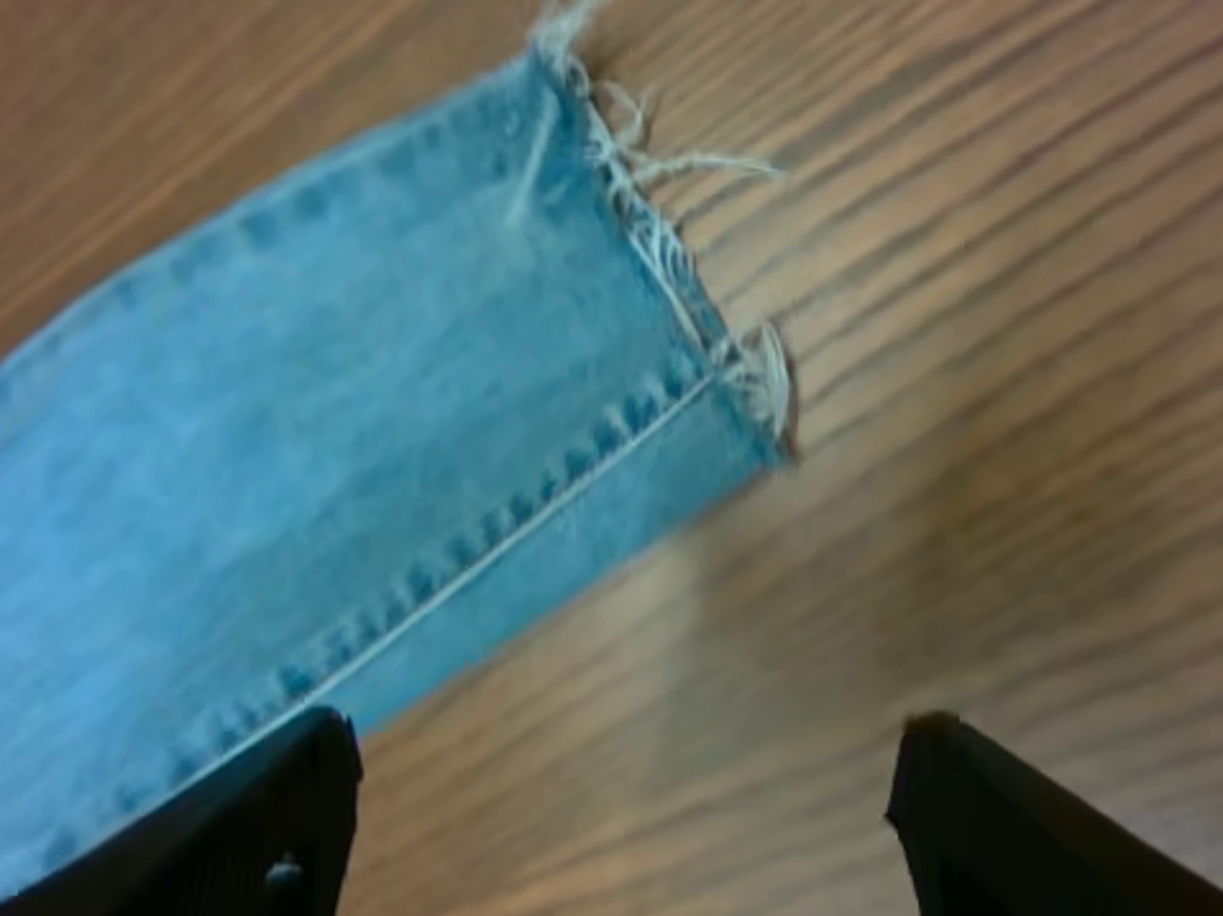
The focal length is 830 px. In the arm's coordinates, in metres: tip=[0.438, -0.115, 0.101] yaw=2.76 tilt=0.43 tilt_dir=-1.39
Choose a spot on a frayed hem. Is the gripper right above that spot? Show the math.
Frayed hem: at (658, 226)
Going straight down, the gripper lands at: (732, 567)
Gap right in the image ≈ -0.018 m
Gap up in the image ≈ 0.081 m
Image right, in the arm's axes = (cos(yaw), sin(yaw)) = (cos(2.76), sin(2.76)) = (-0.928, 0.372)
Image up, in the arm's axes = (-sin(yaw), cos(yaw)) = (-0.372, -0.928)
Move = gap right * image right + gap up * image up = -0.018 * (-0.928, 0.372) + 0.081 * (-0.372, -0.928) = (-0.013, -0.082) m
Goal = tip + move = (0.438, -0.115) + (-0.013, -0.082) = (0.425, -0.197) m
Distance to move = sqrt((-0.013)^2 + (-0.082)^2) = 0.083 m
Lined up (within 0.02 m)? 0.083 >= 0.02, so no
